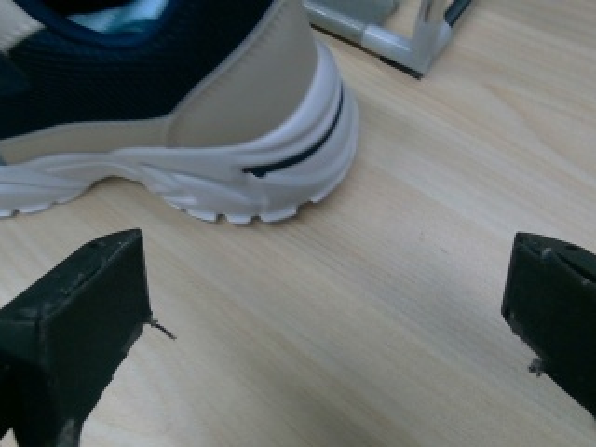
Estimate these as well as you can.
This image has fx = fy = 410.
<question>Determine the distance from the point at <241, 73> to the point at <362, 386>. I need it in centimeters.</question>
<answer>10.8cm</answer>
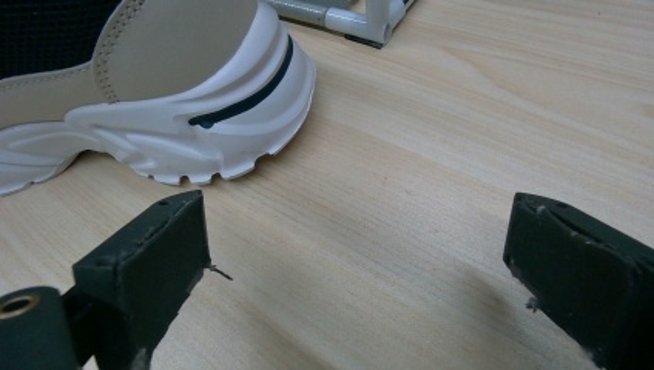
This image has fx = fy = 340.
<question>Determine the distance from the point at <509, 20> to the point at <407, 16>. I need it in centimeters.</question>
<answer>5.4cm</answer>
